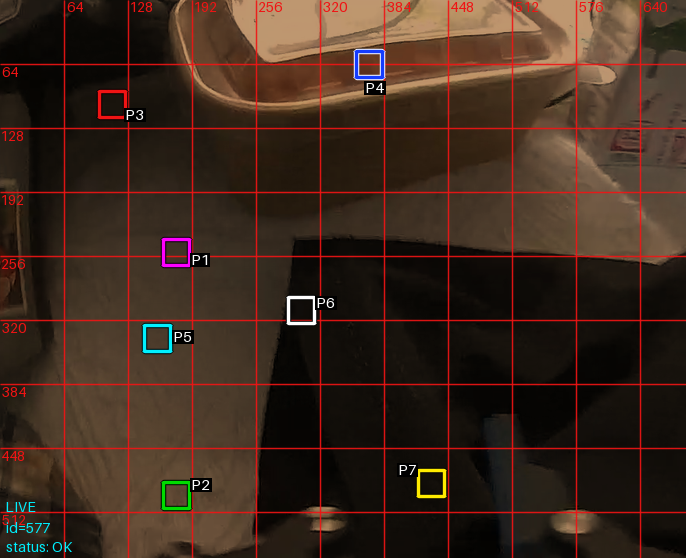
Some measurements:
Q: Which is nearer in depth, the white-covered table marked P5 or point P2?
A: point P2
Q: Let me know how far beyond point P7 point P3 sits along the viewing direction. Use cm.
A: 16.5 cm
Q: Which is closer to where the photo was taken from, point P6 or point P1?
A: point P6
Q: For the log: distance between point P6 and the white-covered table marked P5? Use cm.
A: 5.7 cm
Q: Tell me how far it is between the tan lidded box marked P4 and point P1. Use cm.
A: 9.8 cm
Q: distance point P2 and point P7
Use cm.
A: 7.7 cm
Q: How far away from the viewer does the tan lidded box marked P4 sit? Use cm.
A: 14.9 cm
